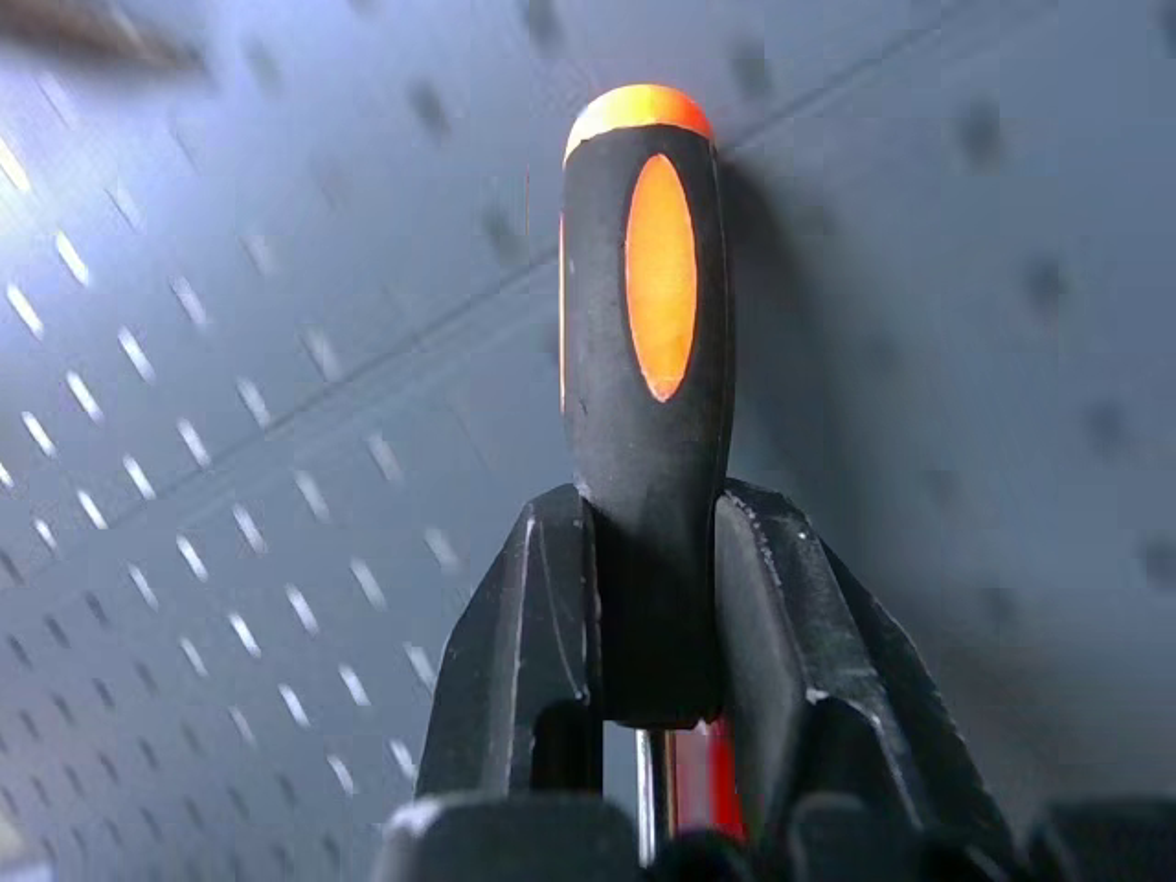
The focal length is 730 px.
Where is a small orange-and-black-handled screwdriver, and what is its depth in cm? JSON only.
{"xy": [647, 322], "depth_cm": 8.7}
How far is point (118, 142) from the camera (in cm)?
14.0
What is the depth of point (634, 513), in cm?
8.5
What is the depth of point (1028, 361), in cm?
10.5
